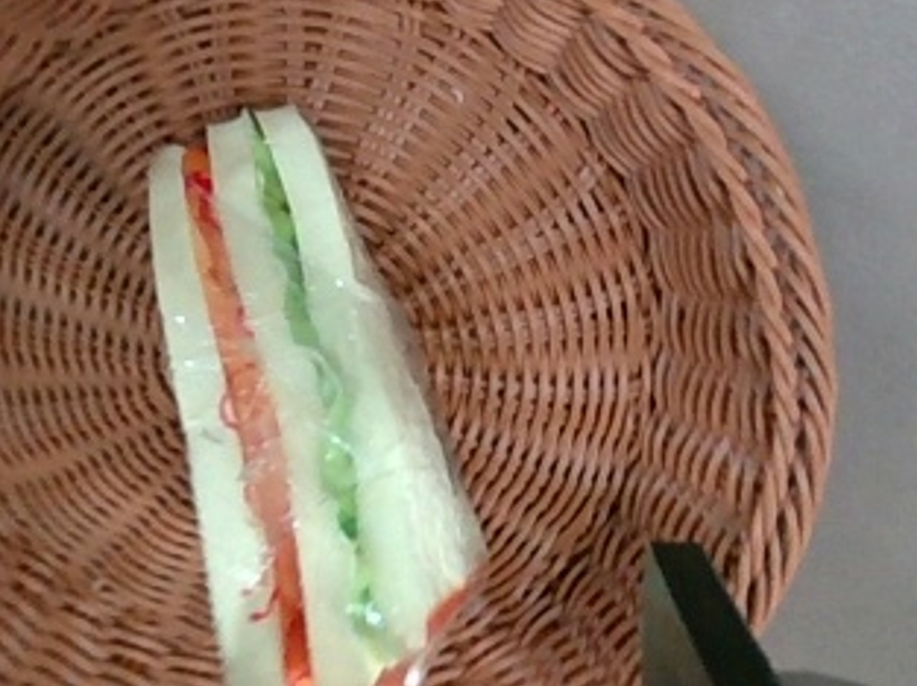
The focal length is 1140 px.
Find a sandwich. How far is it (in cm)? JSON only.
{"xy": [294, 397], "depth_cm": 27.0}
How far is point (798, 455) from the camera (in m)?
0.291
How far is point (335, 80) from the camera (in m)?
0.321
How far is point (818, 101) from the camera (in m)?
0.326
